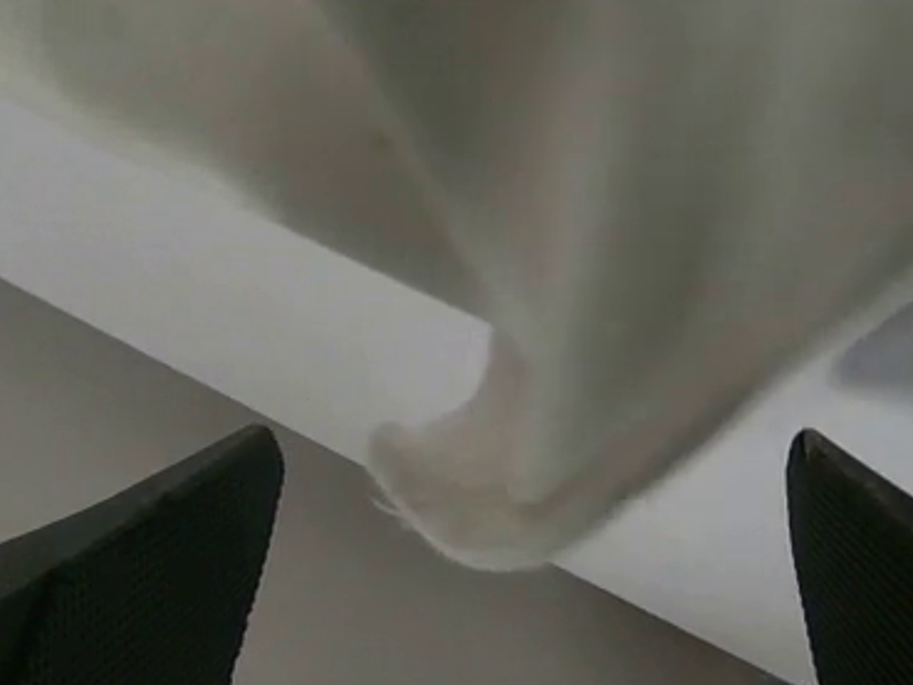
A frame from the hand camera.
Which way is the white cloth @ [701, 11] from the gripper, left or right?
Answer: right
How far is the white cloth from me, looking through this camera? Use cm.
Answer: roughly 10.3 centimeters
